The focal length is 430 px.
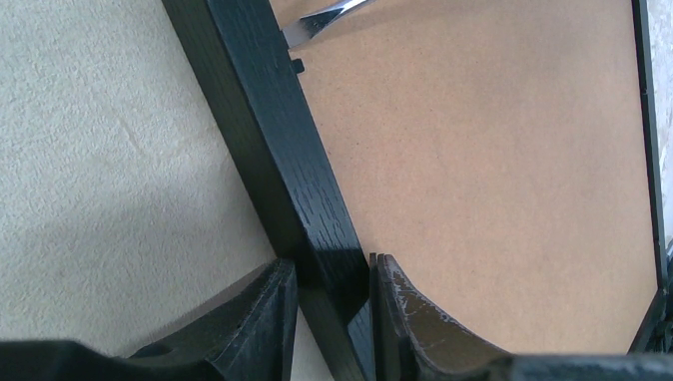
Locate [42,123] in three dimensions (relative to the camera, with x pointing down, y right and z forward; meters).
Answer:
(-0.017, -0.074, 0.111)

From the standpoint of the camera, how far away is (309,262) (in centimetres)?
13.9

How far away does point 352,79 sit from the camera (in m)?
0.153

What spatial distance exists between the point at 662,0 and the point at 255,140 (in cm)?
48.5

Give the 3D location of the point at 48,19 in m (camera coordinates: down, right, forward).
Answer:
(-0.043, -0.072, 0.111)

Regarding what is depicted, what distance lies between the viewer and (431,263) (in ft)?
0.605

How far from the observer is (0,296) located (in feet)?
0.355

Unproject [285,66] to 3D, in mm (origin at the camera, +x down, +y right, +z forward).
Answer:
(-36, -15, 124)

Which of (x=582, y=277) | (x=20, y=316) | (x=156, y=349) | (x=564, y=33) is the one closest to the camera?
(x=156, y=349)

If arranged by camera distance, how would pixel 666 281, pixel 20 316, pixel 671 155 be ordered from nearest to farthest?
pixel 20 316 < pixel 666 281 < pixel 671 155

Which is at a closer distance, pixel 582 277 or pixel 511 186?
pixel 511 186

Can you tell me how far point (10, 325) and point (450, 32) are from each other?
0.182m

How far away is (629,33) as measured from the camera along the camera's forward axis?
31.3 cm

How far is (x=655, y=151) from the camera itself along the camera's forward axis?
35.4 centimetres

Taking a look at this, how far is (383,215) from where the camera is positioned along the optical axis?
0.545 ft

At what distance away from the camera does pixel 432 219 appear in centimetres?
18.4

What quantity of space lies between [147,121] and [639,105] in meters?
0.365

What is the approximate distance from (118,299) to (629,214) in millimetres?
363

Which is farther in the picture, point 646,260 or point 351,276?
point 646,260

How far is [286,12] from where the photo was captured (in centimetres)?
13.7

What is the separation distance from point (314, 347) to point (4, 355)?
0.464 ft

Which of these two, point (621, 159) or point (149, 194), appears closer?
point (149, 194)

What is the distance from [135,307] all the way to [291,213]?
52 millimetres
